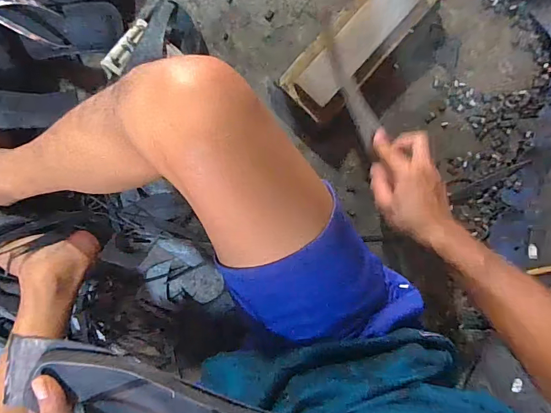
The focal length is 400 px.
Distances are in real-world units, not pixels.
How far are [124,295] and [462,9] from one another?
0.647 metres

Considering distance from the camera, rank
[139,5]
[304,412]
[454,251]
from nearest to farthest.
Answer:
[304,412]
[454,251]
[139,5]

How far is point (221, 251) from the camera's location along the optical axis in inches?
14.99

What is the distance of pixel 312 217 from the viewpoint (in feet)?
1.134

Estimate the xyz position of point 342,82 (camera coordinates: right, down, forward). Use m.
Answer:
(0.087, -0.162, 0.541)

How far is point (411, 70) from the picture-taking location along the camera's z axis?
0.600 m

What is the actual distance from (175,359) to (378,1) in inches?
22.86

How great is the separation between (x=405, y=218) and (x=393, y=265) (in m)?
0.182

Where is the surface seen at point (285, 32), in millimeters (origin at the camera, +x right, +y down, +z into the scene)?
(12, -249, 587)

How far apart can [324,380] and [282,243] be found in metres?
0.162

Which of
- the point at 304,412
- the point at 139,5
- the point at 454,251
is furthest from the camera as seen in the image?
the point at 139,5

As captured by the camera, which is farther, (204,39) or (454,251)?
(204,39)

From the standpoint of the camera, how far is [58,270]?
487mm

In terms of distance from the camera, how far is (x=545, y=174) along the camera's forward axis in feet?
1.992

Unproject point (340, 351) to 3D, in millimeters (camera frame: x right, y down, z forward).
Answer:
(65, 149, 406)

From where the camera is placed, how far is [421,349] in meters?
0.405

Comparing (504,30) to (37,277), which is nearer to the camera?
(37,277)

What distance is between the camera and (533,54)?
0.607m

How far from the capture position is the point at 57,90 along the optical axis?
21.68 inches

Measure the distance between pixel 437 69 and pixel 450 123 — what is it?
7.9cm

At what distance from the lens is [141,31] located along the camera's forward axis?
21.20 inches

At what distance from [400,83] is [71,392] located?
0.563 metres

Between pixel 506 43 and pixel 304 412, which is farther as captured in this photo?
pixel 506 43
